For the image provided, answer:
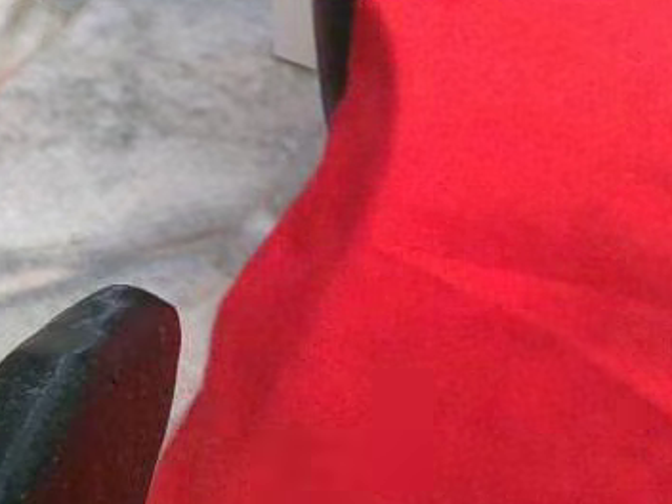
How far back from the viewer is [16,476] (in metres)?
0.06

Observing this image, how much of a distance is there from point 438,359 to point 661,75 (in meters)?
0.11

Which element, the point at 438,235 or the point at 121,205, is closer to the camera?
the point at 438,235

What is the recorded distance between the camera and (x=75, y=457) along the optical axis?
0.07 m

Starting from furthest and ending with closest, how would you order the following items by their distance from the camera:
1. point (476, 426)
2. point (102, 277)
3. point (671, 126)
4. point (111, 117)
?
1. point (111, 117)
2. point (102, 277)
3. point (476, 426)
4. point (671, 126)

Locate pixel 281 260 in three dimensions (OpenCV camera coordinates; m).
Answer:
(-0.020, 0.004, 0.285)

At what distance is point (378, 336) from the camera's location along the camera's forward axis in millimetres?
250

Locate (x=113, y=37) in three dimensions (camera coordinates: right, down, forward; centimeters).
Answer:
(-23.2, -22.4, 82.2)

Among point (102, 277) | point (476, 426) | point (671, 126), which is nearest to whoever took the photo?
point (671, 126)

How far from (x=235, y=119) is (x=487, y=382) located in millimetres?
587

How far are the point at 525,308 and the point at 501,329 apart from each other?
0.034 ft

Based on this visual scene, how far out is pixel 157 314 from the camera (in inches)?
3.83

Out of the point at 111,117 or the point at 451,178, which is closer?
the point at 451,178

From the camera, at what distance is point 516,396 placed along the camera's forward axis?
233 mm

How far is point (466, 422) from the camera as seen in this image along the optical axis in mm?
242

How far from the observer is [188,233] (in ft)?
2.34

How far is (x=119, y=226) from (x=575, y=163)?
56.3 centimetres

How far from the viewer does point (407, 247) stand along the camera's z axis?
0.787 ft

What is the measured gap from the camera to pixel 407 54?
0.24 meters

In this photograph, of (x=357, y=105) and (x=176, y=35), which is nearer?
(x=357, y=105)

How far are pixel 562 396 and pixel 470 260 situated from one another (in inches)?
1.95

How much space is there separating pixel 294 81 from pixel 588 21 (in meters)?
0.60

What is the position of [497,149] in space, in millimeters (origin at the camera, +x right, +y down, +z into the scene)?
(48, -30, 228)
